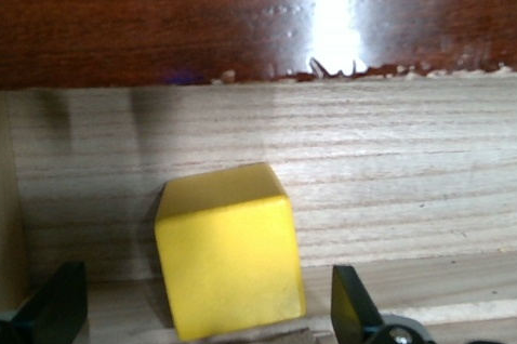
What is the lateral distance, with direction, from the gripper tips to the yellow block? Reply in plain English. Measured sideways from the fingers, the position of the yellow block is 0.005 m right.
Give the vertical distance between the gripper's pointing direction and the yellow block in the hand-mounted camera view. Reply in plain English. On the wrist cam picture, the yellow block is away from where the fingers aim, vertically, by 0.023 m up.
